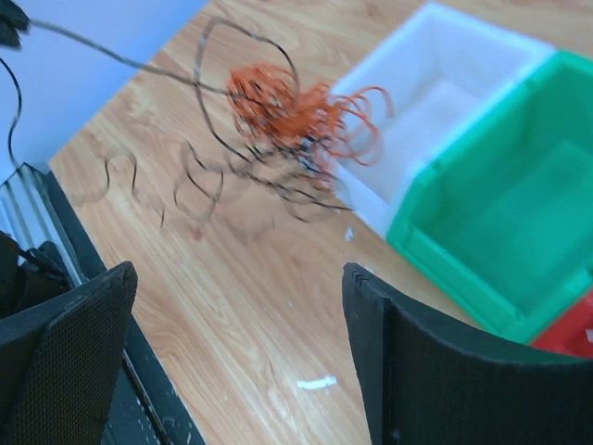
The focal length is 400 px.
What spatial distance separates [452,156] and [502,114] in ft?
0.151

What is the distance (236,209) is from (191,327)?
0.137m

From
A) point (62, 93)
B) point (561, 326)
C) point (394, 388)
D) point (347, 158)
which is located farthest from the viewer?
point (62, 93)

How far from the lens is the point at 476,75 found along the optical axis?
0.379 metres

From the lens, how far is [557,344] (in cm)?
25.5

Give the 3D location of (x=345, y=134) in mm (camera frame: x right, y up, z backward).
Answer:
(47, 87, -404)

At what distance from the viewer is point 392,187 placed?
39.1 centimetres

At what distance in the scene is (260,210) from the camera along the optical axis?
0.433 m

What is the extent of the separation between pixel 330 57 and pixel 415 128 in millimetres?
159

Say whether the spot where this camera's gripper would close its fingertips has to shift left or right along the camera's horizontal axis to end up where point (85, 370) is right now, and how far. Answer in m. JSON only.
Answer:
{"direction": "left", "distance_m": 0.034}

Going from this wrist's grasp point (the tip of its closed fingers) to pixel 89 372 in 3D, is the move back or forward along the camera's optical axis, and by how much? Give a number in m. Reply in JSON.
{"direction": "back", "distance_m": 0.047}

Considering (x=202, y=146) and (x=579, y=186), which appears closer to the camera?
(x=579, y=186)

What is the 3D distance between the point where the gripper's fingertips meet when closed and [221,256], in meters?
0.284

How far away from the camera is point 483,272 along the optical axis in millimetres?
333

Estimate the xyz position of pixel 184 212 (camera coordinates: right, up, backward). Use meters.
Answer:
(-0.135, 0.012, -0.470)

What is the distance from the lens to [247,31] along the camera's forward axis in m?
0.577

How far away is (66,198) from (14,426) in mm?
596

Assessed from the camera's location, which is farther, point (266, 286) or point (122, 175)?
point (122, 175)

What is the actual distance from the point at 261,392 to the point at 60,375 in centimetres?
28.9

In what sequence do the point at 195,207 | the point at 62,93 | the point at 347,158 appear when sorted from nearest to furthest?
the point at 347,158, the point at 195,207, the point at 62,93

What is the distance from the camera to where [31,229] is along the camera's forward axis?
55.9 cm

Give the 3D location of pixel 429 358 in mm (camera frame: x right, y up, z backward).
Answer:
(25, -26, -78)

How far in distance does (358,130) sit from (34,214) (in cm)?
49.6

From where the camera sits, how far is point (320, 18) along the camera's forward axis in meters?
0.534

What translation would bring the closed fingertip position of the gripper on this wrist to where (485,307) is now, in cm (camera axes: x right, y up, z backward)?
(15.1, -4.0, -14.0)

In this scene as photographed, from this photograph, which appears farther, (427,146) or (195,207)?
(195,207)

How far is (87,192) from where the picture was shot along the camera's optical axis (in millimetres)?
551
